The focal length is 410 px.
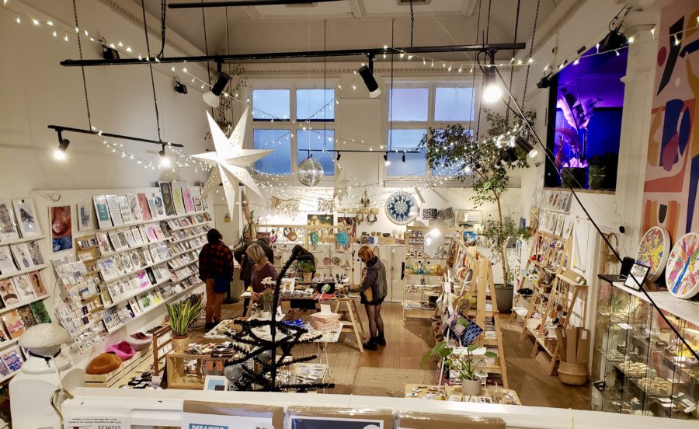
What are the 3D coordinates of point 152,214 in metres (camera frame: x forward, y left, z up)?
(6.12, 2.96, -0.01)

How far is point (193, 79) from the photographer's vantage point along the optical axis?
7465 millimetres

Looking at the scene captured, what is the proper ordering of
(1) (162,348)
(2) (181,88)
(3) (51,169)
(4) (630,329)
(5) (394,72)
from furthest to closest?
(5) (394,72) > (2) (181,88) > (1) (162,348) > (3) (51,169) > (4) (630,329)

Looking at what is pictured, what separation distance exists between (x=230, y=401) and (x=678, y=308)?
3.03 meters

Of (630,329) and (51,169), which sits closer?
(630,329)

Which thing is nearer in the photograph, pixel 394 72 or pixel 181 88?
pixel 181 88

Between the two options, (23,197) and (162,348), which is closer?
(23,197)

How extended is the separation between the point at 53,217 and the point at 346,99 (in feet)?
18.3

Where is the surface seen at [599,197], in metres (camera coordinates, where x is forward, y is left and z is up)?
(4.65, -2.85, 0.20)

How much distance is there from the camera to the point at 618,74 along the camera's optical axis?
5.57 metres

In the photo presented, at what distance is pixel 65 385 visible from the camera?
51.2 inches

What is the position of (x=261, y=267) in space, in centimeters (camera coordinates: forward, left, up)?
(583, 126, -76)

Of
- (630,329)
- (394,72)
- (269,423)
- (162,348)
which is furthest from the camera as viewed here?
(394,72)

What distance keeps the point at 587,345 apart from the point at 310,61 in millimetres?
6768

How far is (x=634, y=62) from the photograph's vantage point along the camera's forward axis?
13.1ft

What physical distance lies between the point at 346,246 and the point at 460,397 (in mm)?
4892

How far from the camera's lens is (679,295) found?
2953 mm

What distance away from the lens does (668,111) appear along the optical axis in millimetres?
3471

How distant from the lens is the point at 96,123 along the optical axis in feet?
16.9

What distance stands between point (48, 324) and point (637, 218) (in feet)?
14.8

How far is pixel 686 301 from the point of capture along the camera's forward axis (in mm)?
2924

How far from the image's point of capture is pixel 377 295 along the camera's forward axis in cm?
558

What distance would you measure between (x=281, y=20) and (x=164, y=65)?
2773 millimetres
